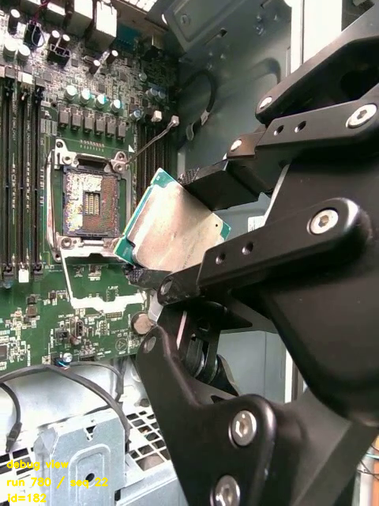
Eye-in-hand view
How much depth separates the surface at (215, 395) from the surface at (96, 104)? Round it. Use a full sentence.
The camera's distance to the surface at (96, 104) is greater than its distance to the surface at (215, 395) by 7 inches.
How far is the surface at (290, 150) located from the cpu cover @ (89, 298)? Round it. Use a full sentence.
The cpu cover @ (89, 298) lies at a distance from the surface at (290, 150) of about 9 inches.
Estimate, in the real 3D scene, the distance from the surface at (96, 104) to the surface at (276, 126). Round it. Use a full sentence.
Taking depth into account, the surface at (96, 104) and the surface at (276, 126) are 9 inches apart.
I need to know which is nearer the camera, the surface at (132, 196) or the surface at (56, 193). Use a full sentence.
Comparing how far the surface at (132, 196) and the surface at (56, 193) are from the camera, the nearer is the surface at (56, 193).
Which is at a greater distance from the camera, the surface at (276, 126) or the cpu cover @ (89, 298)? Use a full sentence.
For the surface at (276, 126) versus the cpu cover @ (89, 298), the deeper object is the cpu cover @ (89, 298).
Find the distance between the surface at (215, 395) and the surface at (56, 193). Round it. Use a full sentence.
Between the surface at (215, 395) and the surface at (56, 193), the distance is 9 inches.
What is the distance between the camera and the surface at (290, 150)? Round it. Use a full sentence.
The z-distance from the camera to the surface at (290, 150) is 3 inches.
